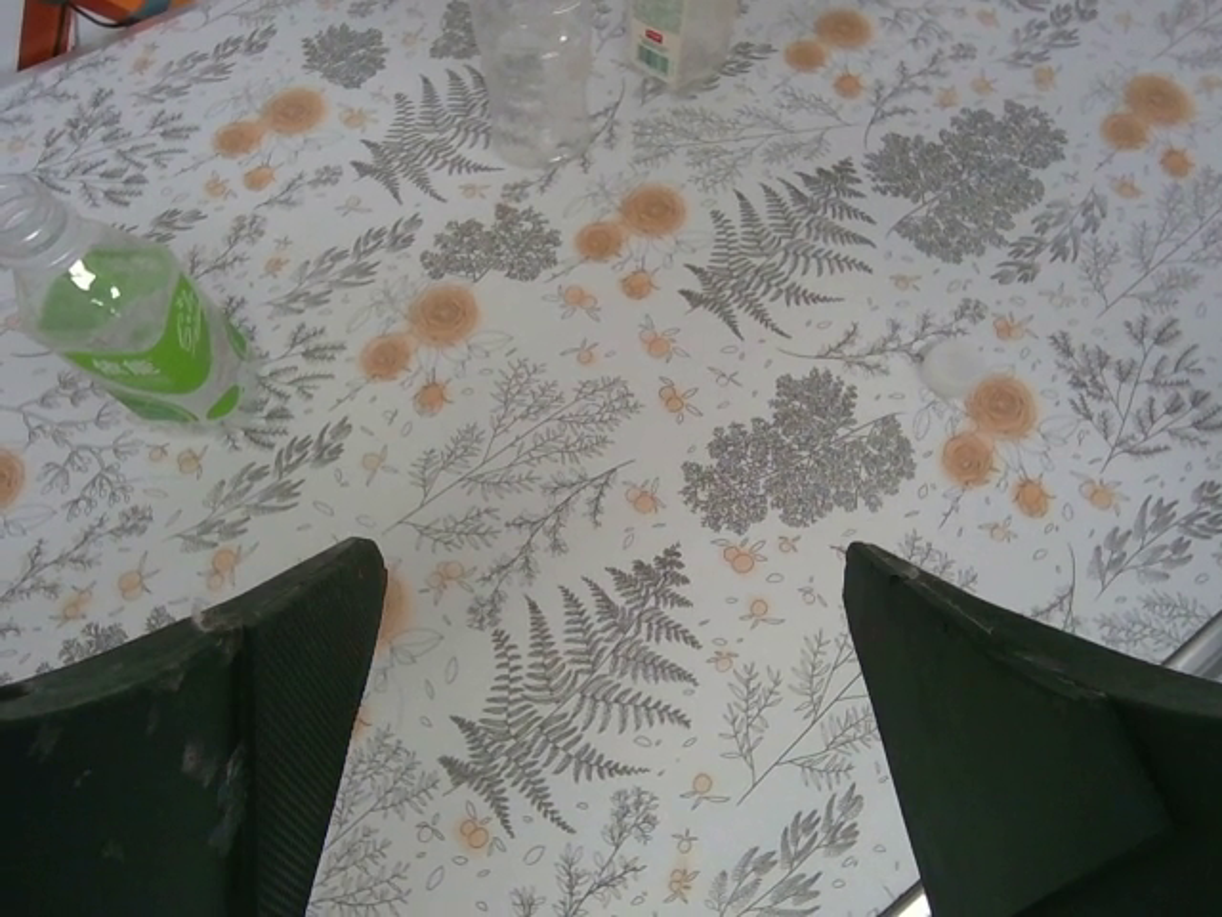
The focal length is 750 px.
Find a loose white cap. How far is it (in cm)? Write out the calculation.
Position in the image: (951, 367)
Edge pixels: (931, 348), (970, 387)
Span in the image = sqrt((970 - 931)**2 + (387 - 348)**2) = 55 px
True span ~ 3.1 cm
Depth = focal length * true span / span in the image = 750 * 3.1 / 55 = 42.3 cm
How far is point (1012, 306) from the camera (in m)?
0.449
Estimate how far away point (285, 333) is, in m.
0.435
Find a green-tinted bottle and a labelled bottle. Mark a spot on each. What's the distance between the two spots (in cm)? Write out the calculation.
Green-tinted bottle: pixel (136, 318), depth ~ 31.6 cm
Labelled bottle: pixel (678, 29), depth ~ 46.1 cm
Gap across the image ~ 32.1 cm
Depth gap = 46.1 - 31.6 = 14.5 cm
Straight-line distance = sqrt(gap across the image**2 + depth gap**2) = sqrt(32.1**2 + 14.5**2) = 35.2 cm
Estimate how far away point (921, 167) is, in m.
0.487
